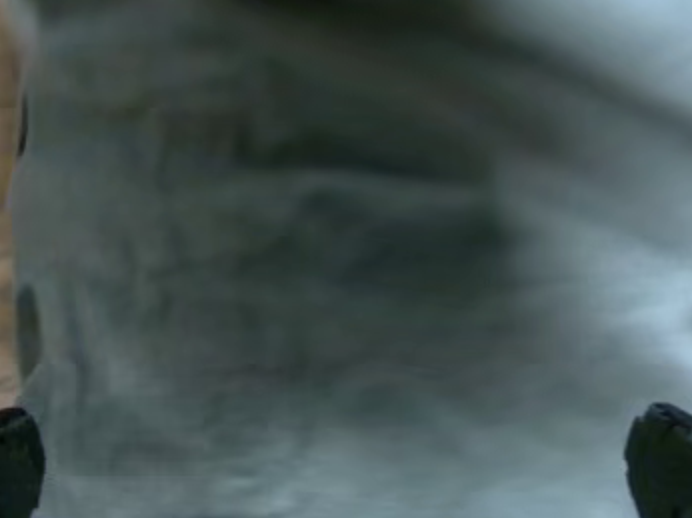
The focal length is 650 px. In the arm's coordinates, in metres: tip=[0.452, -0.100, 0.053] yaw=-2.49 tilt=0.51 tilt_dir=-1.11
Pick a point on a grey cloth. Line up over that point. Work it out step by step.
Grey cloth: at (495, 171)
Spot straight below the gripper: (308, 364)
Offset right in the image ~ 0.044 m
Offset up in the image ~ 0.047 m
Image right, in the arm's axes = (cos(yaw), sin(yaw)) = (cos(-2.49), sin(-2.49)) = (-0.795, -0.606)
Image up, in the arm's axes = (-sin(yaw), cos(yaw)) = (0.606, -0.795)
Move = offset right * image right + offset up * image up = 0.044 * (-0.795, -0.606) + 0.047 * (0.606, -0.795) = (-0.006, -0.064) m
Goal = tip + move = (0.452, -0.100) + (-0.006, -0.064) = (0.446, -0.164) m
Distance to move = sqrt((-0.006)**2 + (-0.064)**2) = 0.064 m
Lined up before moving (within 0.02 m)? 0.064 >= 0.02, so no
